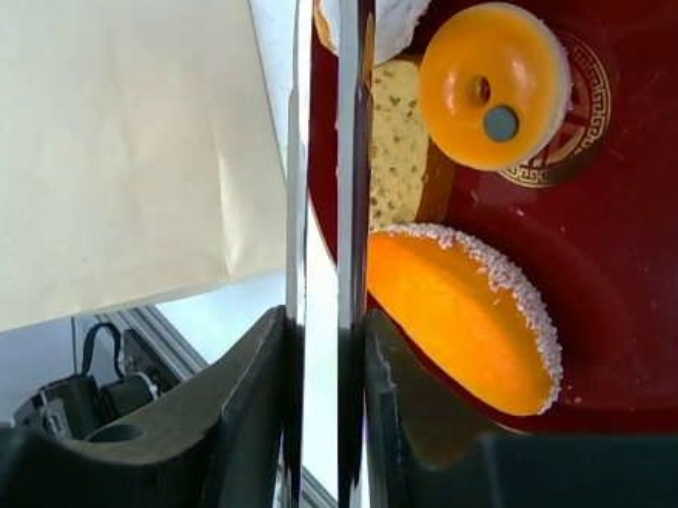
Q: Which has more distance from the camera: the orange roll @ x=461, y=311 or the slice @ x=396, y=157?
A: slice
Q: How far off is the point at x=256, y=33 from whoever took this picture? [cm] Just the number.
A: 42.9
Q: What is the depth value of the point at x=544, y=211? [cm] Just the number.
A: 27.8
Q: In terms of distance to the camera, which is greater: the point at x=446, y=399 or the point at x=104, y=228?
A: point at x=104, y=228
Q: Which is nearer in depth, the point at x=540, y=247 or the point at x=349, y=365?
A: point at x=349, y=365
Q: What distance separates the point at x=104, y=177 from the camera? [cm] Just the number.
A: 34.4
